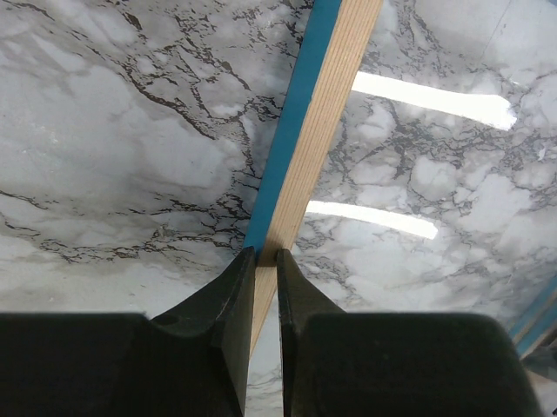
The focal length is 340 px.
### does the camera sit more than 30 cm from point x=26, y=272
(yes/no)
no

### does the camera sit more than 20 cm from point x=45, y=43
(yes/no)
no

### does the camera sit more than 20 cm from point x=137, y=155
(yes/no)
no

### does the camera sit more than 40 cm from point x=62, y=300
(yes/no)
no

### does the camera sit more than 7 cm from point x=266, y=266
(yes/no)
yes

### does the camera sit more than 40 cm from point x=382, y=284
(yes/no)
no

